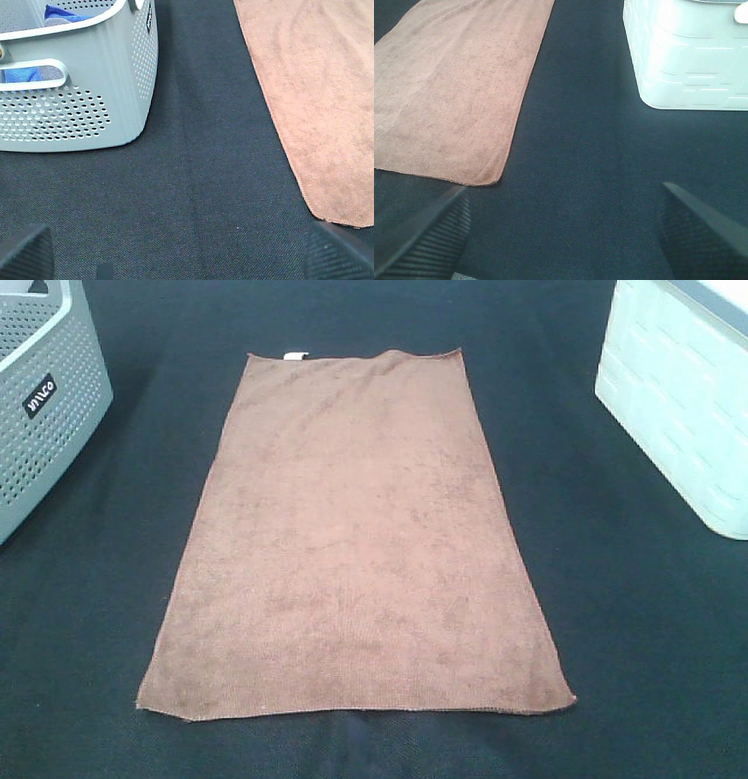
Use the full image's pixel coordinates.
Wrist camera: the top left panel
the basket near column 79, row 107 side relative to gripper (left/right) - left
